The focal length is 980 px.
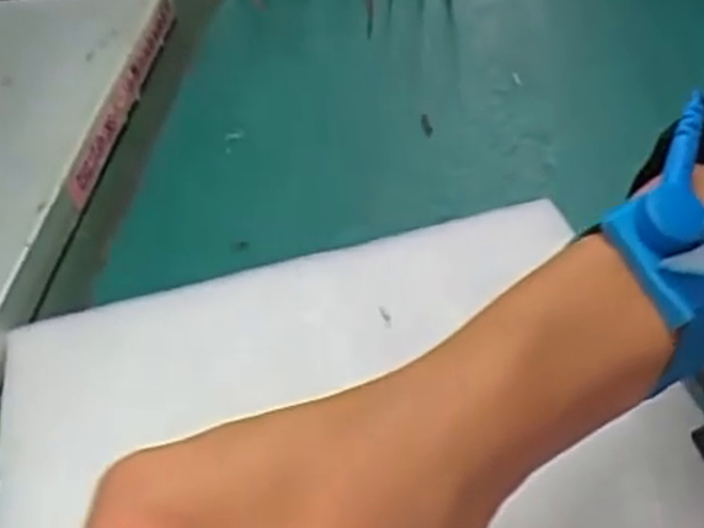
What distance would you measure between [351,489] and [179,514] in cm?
3.4

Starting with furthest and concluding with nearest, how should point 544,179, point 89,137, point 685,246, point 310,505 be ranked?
point 89,137
point 544,179
point 685,246
point 310,505

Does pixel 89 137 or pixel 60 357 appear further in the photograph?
pixel 89 137

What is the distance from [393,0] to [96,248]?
0.278 metres

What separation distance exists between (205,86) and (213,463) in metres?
0.413

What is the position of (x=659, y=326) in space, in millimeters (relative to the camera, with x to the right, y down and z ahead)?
(69, 14, 217)

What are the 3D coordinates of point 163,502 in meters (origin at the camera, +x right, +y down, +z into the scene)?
(-0.035, 0.045, 0.186)

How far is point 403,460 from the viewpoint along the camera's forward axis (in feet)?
0.600

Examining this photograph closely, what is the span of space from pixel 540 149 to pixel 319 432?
0.286 m

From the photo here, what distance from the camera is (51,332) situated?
1.229ft

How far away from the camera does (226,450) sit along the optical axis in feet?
0.636

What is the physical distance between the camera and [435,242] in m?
0.383

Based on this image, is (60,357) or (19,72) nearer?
(60,357)

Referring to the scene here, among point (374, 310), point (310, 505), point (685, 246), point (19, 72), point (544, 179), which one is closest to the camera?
point (310, 505)

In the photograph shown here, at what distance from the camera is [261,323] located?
0.360m

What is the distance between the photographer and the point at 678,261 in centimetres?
21.7

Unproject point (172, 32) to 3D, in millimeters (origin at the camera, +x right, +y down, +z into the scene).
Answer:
(-111, -143, 608)

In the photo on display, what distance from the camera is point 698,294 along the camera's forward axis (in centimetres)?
21.4

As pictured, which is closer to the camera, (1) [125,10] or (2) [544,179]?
(2) [544,179]

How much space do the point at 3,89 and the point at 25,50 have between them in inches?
1.13

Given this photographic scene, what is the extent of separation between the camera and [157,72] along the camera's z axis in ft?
1.858

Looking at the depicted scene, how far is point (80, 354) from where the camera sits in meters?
0.364

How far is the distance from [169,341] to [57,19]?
0.287 m
